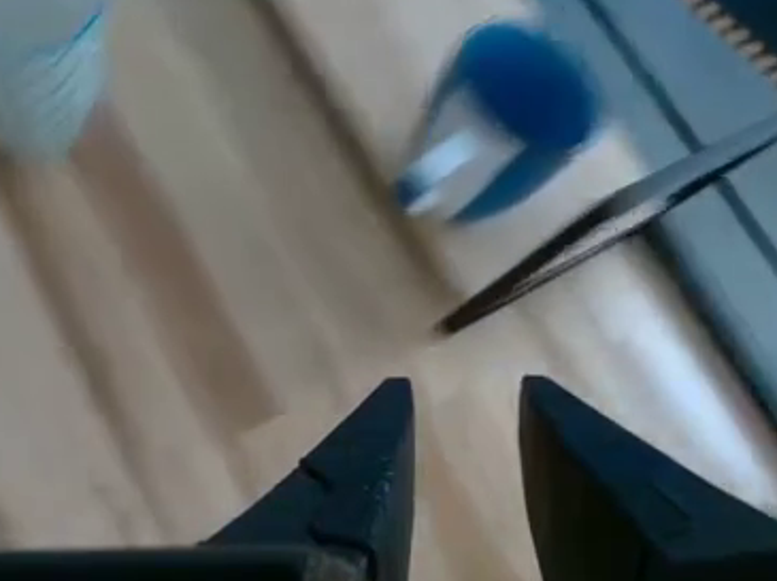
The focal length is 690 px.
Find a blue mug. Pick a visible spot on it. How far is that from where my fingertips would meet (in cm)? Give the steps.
Where the fingertips would meet: at (474, 406), depth ≈ 10.9 cm
Blue mug: at (514, 109), depth ≈ 37.0 cm
Forward = object depth - fingertip depth = 37.0 - 10.9 = 26.1 cm
Right of the fingertips ≈ 4.7 cm
Down from the fingertips ≈ -11.4 cm
Distance = √(forward² + right² + down²) = √(26.1² + 4.7² + (-11.4)²) = 28.9 cm
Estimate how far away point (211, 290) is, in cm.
41.4
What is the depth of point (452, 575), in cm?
39.7
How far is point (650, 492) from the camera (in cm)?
6.9
